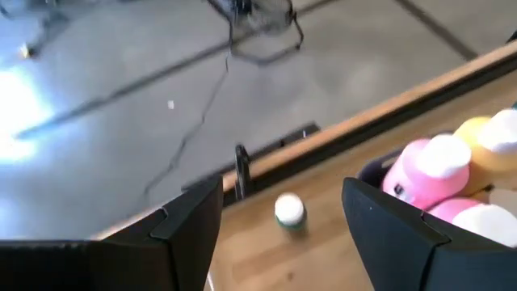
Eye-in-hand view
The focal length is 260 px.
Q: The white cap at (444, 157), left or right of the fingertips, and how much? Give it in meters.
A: Right: 0.121 meters.
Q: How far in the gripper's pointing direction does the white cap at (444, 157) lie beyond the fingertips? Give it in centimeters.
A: About 7.6 centimeters.
